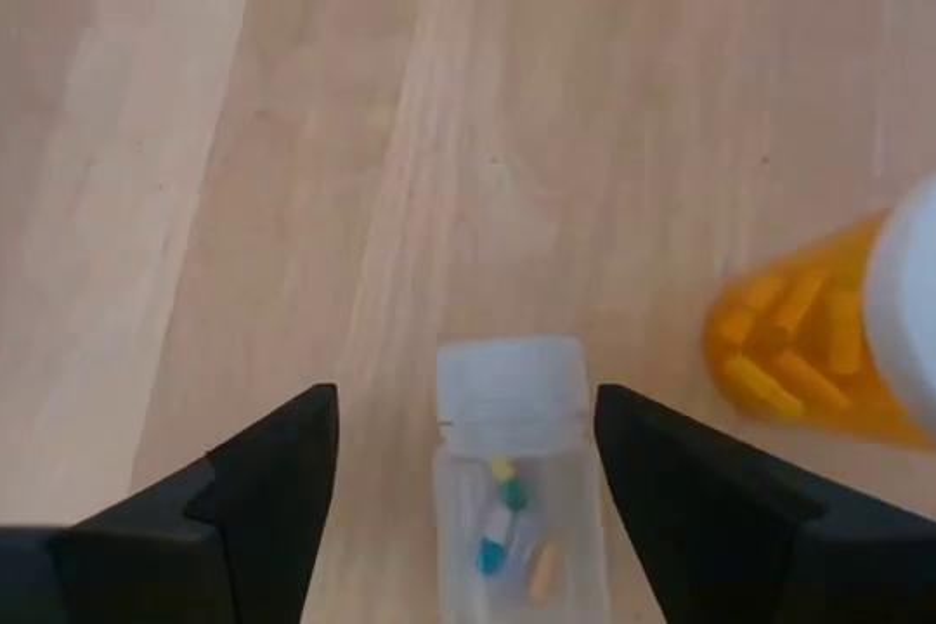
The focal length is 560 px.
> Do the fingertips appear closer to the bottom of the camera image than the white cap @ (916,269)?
yes
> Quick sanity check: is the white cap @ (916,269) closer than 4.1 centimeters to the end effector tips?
no
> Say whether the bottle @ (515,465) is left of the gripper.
no
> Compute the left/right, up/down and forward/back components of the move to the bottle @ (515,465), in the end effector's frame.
right by 1.3 centimeters, down by 2.0 centimeters, forward by 1.3 centimeters
